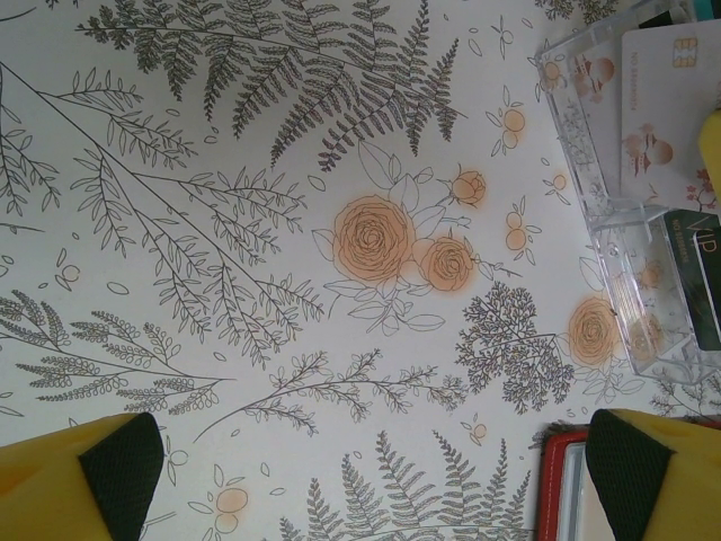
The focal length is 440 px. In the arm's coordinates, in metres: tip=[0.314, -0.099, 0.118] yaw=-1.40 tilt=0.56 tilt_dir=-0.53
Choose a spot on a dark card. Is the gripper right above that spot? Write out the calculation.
Dark card: pixel (684, 224)
Where the gripper would land: (281, 344)
Error right in the picture ~ 0.206 m
Error up in the picture ~ 0.052 m
Picture right, in the arm's axes = (cos(yaw), sin(yaw)) = (cos(-1.40), sin(-1.40)) = (0.170, -0.985)
Picture up, in the arm's axes = (-sin(yaw), cos(yaw)) = (0.985, 0.170)
Move = error right * picture right + error up * picture up = 0.206 * (0.170, -0.985) + 0.052 * (0.985, 0.170) = (0.086, -0.194) m
Target = tip + move = (0.314, -0.099) + (0.086, -0.194) = (0.400, -0.293) m
Length of the move = sqrt(0.086**2 + (-0.194)**2) = 0.212 m
Lined up (within 0.02 m)? 0.212 >= 0.02, so no
